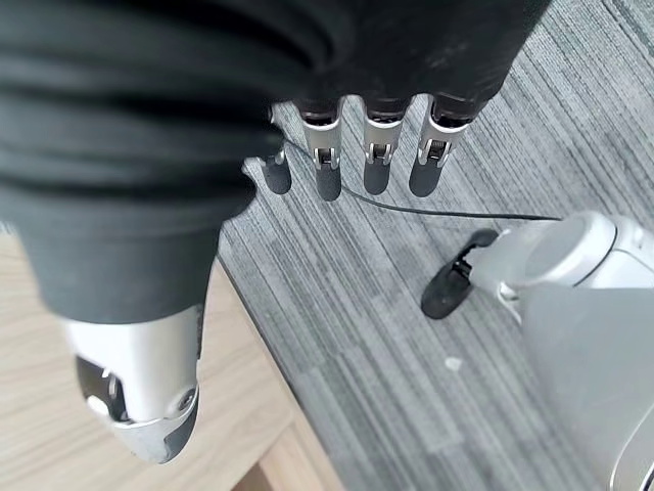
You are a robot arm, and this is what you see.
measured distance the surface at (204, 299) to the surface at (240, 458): 523 mm
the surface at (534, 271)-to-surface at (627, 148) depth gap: 196 mm
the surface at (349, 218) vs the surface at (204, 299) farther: The surface at (349, 218)
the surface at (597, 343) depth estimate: 222 mm
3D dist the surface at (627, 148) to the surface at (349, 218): 463 mm
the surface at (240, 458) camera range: 496 mm
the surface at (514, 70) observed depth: 550 mm
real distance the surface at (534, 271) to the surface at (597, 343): 107 mm
